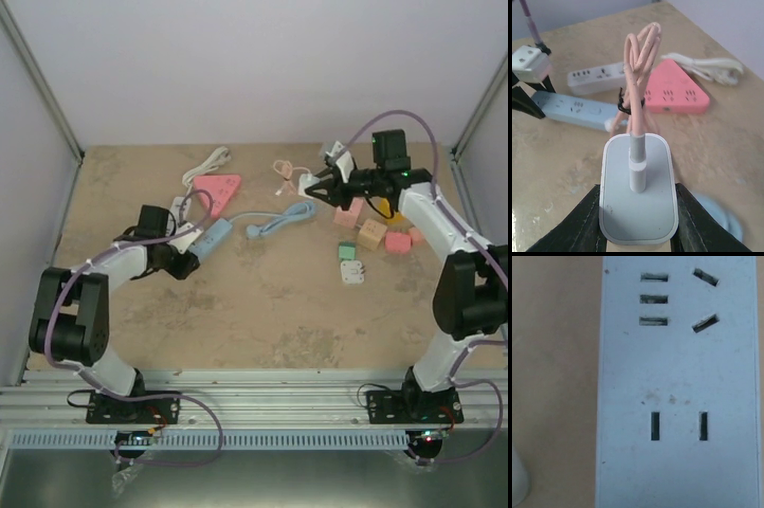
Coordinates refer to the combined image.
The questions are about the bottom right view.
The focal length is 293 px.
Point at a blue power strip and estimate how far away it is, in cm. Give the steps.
Pixel: (678, 415)
Opposite edges: (597, 423), (760, 423)
Span in pixels = 760 - 597 = 163 px
Actual span ~ 4.3 cm
Distance = focal length * actual span / span in pixels = 293 * 4.3 / 163 = 7.7 cm
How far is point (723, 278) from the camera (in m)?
0.082
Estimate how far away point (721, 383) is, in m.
0.078
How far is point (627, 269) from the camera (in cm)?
8.2
